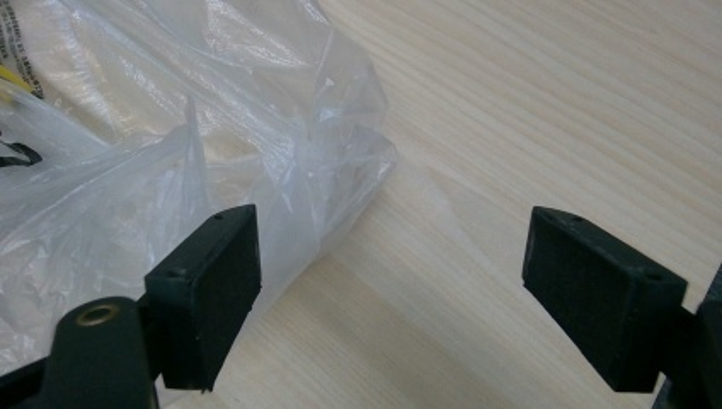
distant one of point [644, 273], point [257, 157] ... point [257, 157]
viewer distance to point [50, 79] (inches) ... 8.8
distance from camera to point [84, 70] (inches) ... 8.9
